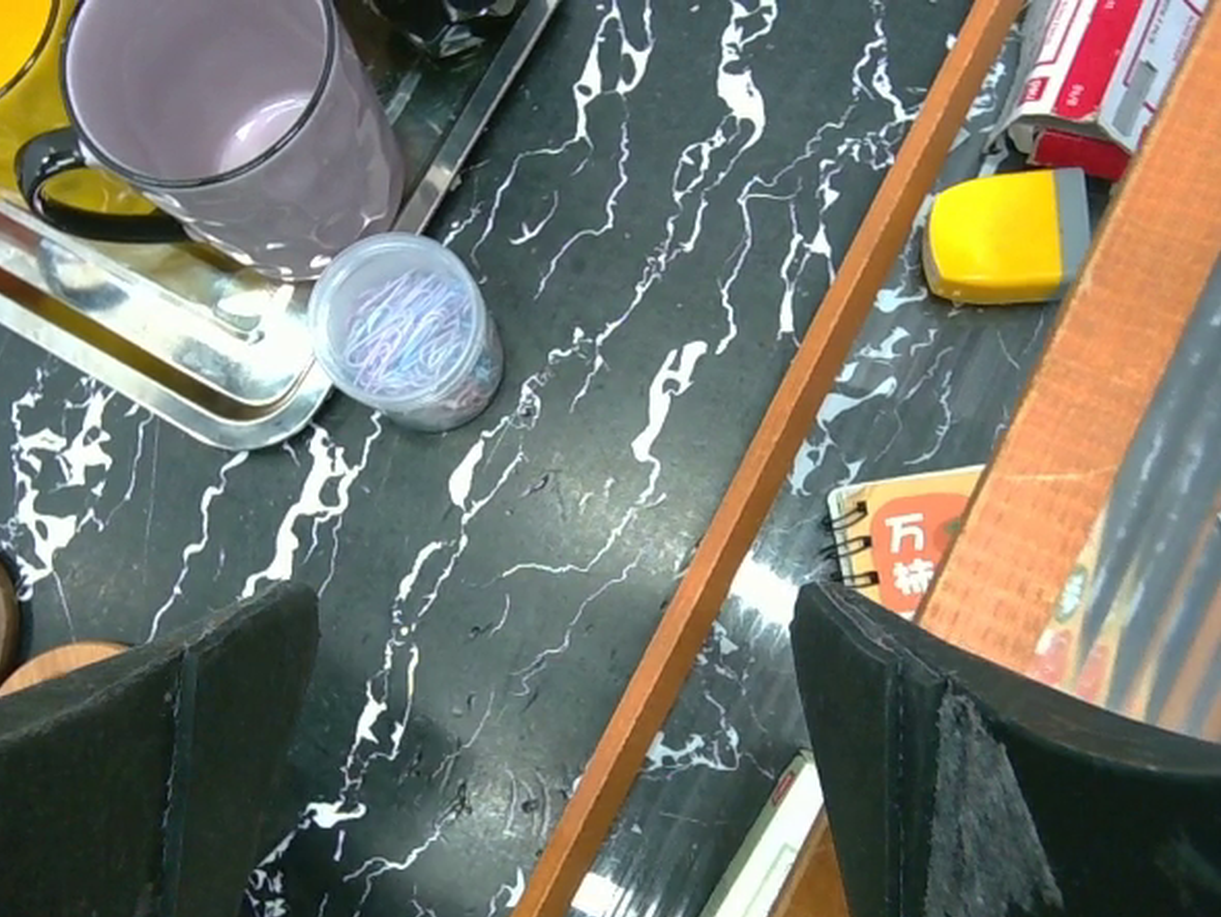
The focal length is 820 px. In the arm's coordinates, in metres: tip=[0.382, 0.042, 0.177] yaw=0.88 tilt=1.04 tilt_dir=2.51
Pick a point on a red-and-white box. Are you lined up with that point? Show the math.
Red-and-white box: at (1099, 61)
Going straight down, the gripper lands at: (609, 615)
Gap right in the image ~ 0.173 m
Gap up in the image ~ 0.187 m
Image right, in the arm's axes = (cos(yaw), sin(yaw)) = (cos(0.88), sin(0.88)) = (0.637, 0.771)
Image up, in the arm's axes = (-sin(yaw), cos(yaw)) = (-0.771, 0.637)
Move = gap right * image right + gap up * image up = 0.173 * (0.637, 0.771) + 0.187 * (-0.771, 0.637) = (-0.034, 0.253) m
New position = tip + move = (0.382, 0.042) + (-0.034, 0.253) = (0.348, 0.295) m
Distance to move = sqrt((-0.034)**2 + 0.253**2) = 0.255 m
Lined up (within 0.02 m)? 0.255 >= 0.02, so no
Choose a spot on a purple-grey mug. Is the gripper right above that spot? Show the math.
Purple-grey mug: at (234, 108)
Going straight down, the gripper lands at: (609, 615)
Gap right in the image ~ -0.146 m
Gap up in the image ~ 0.199 m
Image right, in the arm's axes = (cos(yaw), sin(yaw)) = (cos(0.88), sin(0.88)) = (0.637, 0.771)
Image up, in the arm's axes = (-sin(yaw), cos(yaw)) = (-0.771, 0.637)
Move = gap right * image right + gap up * image up = -0.146 * (0.637, 0.771) + 0.199 * (-0.771, 0.637) = (-0.246, 0.014) m
New position = tip + move = (0.382, 0.042) + (-0.246, 0.014) = (0.136, 0.056) m
Distance to move = sqrt((-0.246)**2 + 0.014**2) = 0.246 m
Lined up (within 0.02 m)? 0.246 >= 0.02, so no
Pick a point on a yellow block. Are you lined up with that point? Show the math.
Yellow block: at (1006, 237)
Going straight down, the gripper lands at: (609, 615)
Gap right in the image ~ 0.144 m
Gap up in the image ~ 0.132 m
Image right, in the arm's axes = (cos(yaw), sin(yaw)) = (cos(0.88), sin(0.88)) = (0.637, 0.771)
Image up, in the arm's axes = (-sin(yaw), cos(yaw)) = (-0.771, 0.637)
Move = gap right * image right + gap up * image up = 0.144 * (0.637, 0.771) + 0.132 * (-0.771, 0.637) = (-0.010, 0.195) m
New position = tip + move = (0.382, 0.042) + (-0.010, 0.195) = (0.372, 0.237) m
Distance to move = sqrt((-0.010)**2 + 0.195**2) = 0.195 m
Lined up (within 0.02 m)? 0.195 >= 0.02, so no
